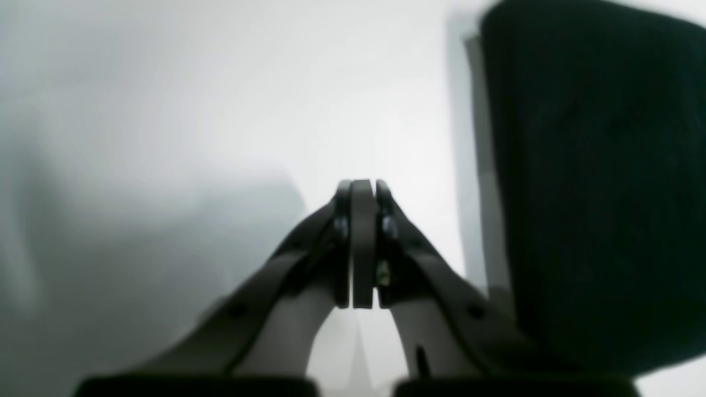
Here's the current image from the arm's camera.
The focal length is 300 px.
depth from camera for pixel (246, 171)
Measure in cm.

14.9 centimeters

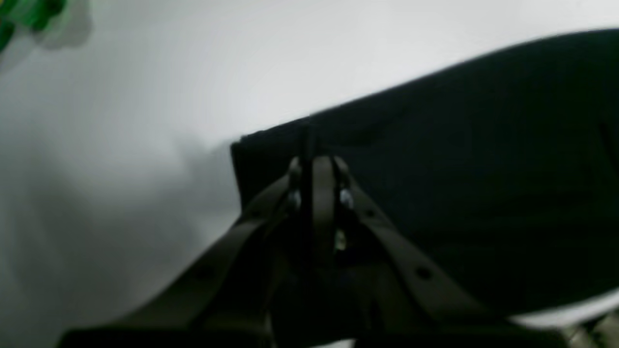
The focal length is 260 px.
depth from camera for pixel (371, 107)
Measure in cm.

17.9 centimeters

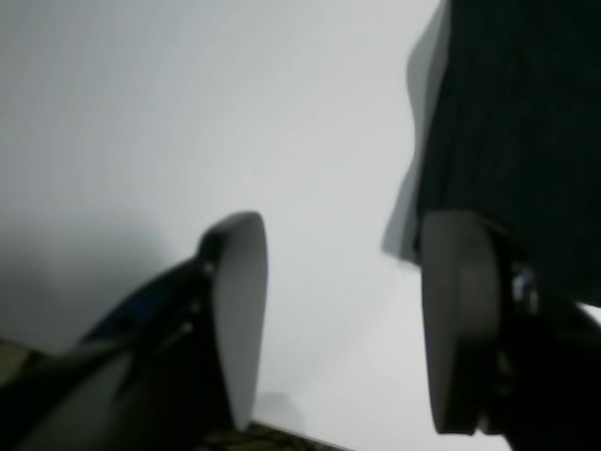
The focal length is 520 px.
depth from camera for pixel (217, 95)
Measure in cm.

25.8 centimeters

